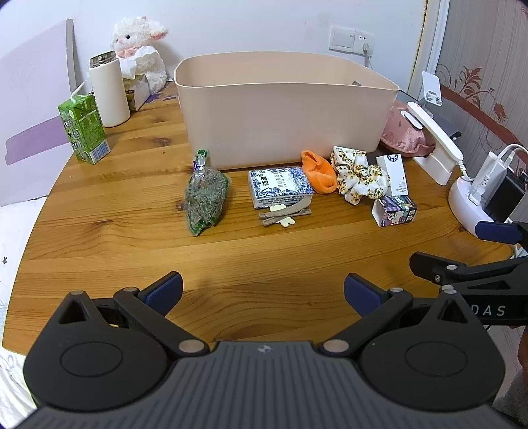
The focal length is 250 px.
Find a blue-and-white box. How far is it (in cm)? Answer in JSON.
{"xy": [280, 187], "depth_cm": 25.9}
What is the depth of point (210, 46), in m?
0.581
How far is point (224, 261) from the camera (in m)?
0.223
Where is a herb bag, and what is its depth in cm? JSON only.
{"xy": [205, 198], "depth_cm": 23.4}
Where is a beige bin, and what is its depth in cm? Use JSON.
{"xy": [284, 112], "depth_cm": 25.1}
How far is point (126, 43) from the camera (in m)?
0.420
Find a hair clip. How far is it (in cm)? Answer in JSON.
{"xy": [285, 216], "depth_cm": 25.6}
